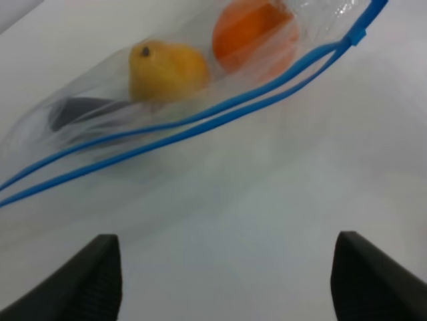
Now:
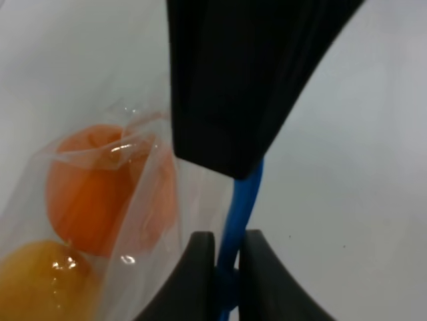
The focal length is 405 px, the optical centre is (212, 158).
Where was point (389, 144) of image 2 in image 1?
[417, 87]
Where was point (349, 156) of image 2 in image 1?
[393, 85]
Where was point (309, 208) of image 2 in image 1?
[358, 104]
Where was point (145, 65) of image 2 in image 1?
out of view
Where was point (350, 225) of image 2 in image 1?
[377, 119]
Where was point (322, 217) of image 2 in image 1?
[363, 110]
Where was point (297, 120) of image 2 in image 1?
[371, 56]
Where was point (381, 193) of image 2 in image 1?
[401, 110]
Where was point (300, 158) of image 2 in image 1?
[363, 77]
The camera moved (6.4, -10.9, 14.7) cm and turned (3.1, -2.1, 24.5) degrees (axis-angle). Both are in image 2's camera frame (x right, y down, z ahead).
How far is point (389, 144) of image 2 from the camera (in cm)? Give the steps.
In image 1: (417, 87)
Lens distortion: small
Without the rotation = (417, 87) rotated by (-3.1, 2.1, -24.5) degrees = (389, 26)
Parallax in y = 26 − 144 = -118 px
Pixels from centre = 26 − 158 = -132 px
Depth = (focal length × move down − pixels from centre × move ahead) / parallax = (405 × (-10.9) − (-132) × 14.7) / (-118) = (-4414.5 − (-1940.4)) / (-118) = -2474.1 / (-118) = 21.0 cm
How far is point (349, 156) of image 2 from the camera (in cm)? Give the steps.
In image 1: (393, 85)
Lens distortion: small
Without the rotation = (393, 85) rotated by (-3.1, 2.1, -24.5) degrees = (366, 34)
Parallax in y = 34 − 156 = -122 px
Pixels from centre = 34 − 158 = -124 px
Depth = (focal length × move down − pixels from centre × move ahead) / parallax = (405 × (-10.9) − (-124) × 14.7) / (-122) = (-4414.5 − (-1822.8)) / (-122) = -2591.7 / (-122) = 21.2 cm
